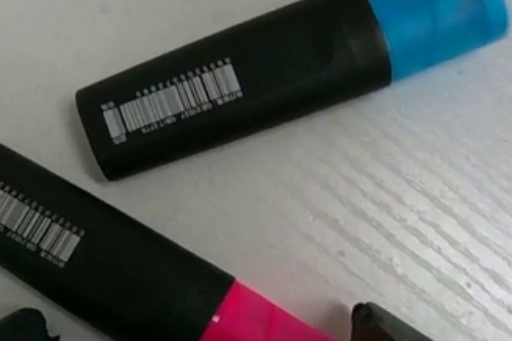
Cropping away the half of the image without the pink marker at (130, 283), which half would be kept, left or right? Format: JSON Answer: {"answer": "left"}
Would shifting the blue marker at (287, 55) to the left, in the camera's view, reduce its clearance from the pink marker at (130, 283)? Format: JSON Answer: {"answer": "yes"}
